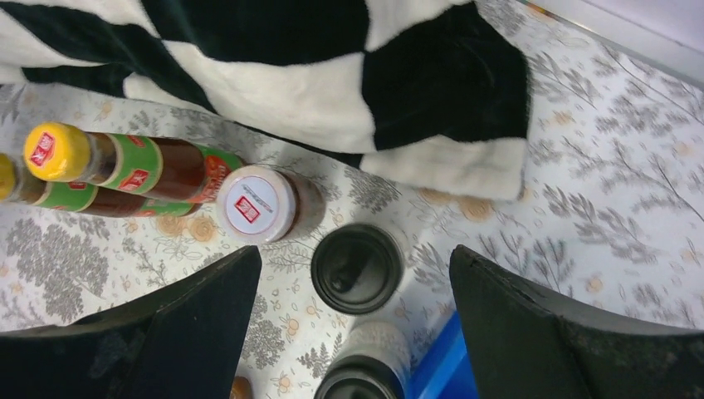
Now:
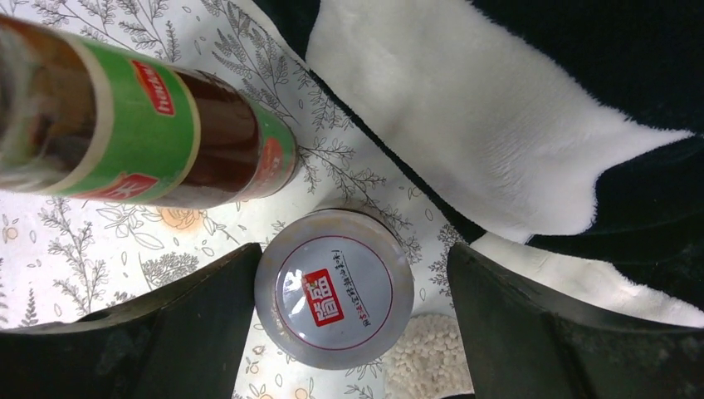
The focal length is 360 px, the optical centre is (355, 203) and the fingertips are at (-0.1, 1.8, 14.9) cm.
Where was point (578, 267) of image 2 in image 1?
[429, 149]
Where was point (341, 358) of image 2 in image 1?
[267, 233]
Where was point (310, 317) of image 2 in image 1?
[246, 221]
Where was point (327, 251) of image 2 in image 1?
[240, 187]
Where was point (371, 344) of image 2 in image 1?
[276, 219]
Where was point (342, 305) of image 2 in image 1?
[257, 208]
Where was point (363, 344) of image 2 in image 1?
[273, 221]
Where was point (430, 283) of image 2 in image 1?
[353, 204]
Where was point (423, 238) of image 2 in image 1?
[337, 180]
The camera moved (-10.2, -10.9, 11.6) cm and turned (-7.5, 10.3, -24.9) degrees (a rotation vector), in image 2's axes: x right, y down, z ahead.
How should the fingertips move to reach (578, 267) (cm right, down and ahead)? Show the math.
In image 1: (429, 149)
Lens distortion: small
Without the rotation = (429, 149) rotated by (7.5, -10.3, 24.9) degrees = (392, 126)
Disparity in x = 392 - 578 = -186 px
Pixels from centre = 392 - 355 = 37 px
Depth = (focal length × move right - pixels from centre × move ahead) / disparity = (360 × (-10.2) - 37 × 11.6) / (-186) = (-3672 - 429.2) / (-186) = -4101.2 / (-186) = 22.0 cm
Right of the camera ≈ 13.8 cm
Down from the camera ≈ 3.9 cm
Offset = (right, down, depth) - fingertips = (13.8, 3.9, 22.0) - (-0.1, 1.8, 14.9) = (13.9, 2.1, 7.1) cm
Would the fingertips close on that exact spot? no
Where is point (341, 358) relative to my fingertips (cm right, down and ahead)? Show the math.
In image 1: (267, 233)
Lens distortion: small
Without the rotation = (267, 233) rotated by (7.5, -10.3, 24.9) degrees = (201, 130)
Disparity in y = 130 - 358 = -228 px
Pixels from centre = 130 - 203 = -73 px
Depth = (focal length × move down - pixels from centre × move ahead) / disparity = (360 × (-10.9) - (-73) × 11.6) / (-228) = (-3924 - (-846.8)) / (-228) = -3077.2 / (-228) = 13.5 cm
Right of the camera = (x - centre x) × depth / focal length = (341 - 355) × 13.5 / 360 = -0.5 cm
Down from the camera = (y - centre y) × depth / focal length = (358 - 203) × 13.5 / 360 = 5.8 cm
Offset = (right, down, depth) - fingertips = (-0.5, 5.8, 13.5) - (-0.1, 1.8, 14.9) = (-0.4, 4.0, -1.4) cm
Would the fingertips close on that exact spot? maybe
